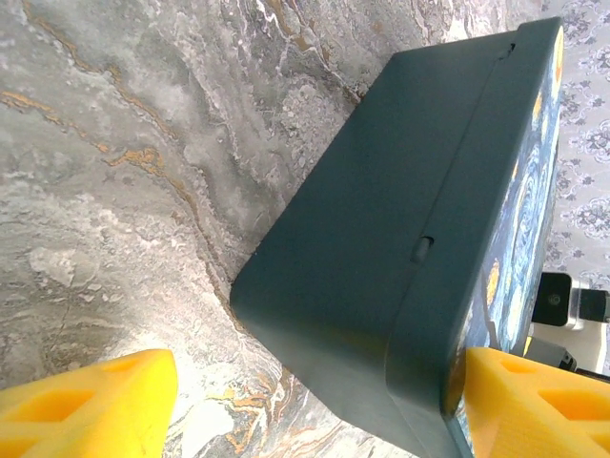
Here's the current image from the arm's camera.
Q: Guess how far the point at <16, 85> is from the lens. (Unit: m) No need to be exact. Answer in JSON.
A: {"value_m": 0.08}
Q: Say how far the box seen at <381, 239> is from the point at <428, 114>. (Unit: m) No need to be exact. Answer in JSON.
A: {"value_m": 0.06}
Q: Determine the distance from the point at <201, 363> to the point at <6, 188>. (Unit: m) No need to be exact. Answer in JSON.
A: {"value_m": 0.07}
Q: Tell me which of the box seen at <381, 239> and the point at <17, 87> is more distant from the lens. Answer in JSON.
A: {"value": "box seen at <381, 239>"}
Q: please estimate depth for the point at <201, 363>
(Unit: m) No need to be exact. Answer in JSON.
A: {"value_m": 0.12}
Q: Am I right that the point at <6, 188> is closer to the camera than the point at <495, 318>, or not? Answer in JSON.
A: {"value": true}
Q: Need to know if the point at <355, 342> is further from the camera than the point at <428, 114>. Answer in JSON.
A: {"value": false}
Q: What's the 3D distance the point at <355, 342> to the point at <17, 87> in m? No need to be exact. Answer in JSON.
A: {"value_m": 0.09}
